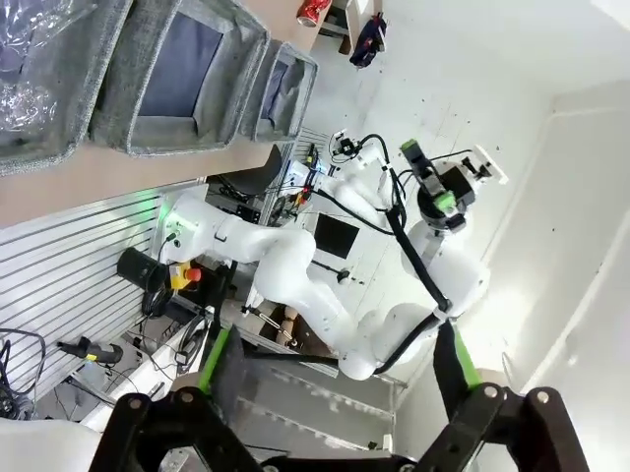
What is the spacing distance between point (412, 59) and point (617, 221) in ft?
8.49

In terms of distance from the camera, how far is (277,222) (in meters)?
2.23

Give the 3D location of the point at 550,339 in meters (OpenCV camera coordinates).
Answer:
(1.542, 0.656, 1.965)

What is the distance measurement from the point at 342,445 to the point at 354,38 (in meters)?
3.19

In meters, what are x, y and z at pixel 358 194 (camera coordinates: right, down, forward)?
(0.236, -0.279, 2.097)

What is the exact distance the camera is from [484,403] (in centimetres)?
8.8

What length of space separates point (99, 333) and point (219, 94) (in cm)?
63.8

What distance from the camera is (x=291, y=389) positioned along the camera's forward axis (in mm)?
3150

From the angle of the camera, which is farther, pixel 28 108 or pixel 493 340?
pixel 493 340

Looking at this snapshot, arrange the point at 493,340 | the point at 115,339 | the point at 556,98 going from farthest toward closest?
the point at 556,98 → the point at 493,340 → the point at 115,339

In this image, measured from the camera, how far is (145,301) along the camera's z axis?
931mm

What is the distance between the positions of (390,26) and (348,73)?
0.71 metres

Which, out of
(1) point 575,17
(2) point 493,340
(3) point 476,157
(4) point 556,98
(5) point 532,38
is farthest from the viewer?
(4) point 556,98

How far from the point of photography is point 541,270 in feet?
7.95

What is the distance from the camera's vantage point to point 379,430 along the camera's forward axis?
9.758 ft

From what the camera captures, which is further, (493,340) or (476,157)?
(493,340)

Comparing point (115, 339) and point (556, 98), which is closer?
point (115, 339)

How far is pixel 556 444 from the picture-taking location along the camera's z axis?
6.8 cm

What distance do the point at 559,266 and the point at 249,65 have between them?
2533 mm

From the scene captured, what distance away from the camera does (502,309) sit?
281.4 centimetres

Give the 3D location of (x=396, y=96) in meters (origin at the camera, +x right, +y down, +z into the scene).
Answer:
(0.804, -1.503, 3.454)

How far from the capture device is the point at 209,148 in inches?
20.59

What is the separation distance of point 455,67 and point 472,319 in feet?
8.58
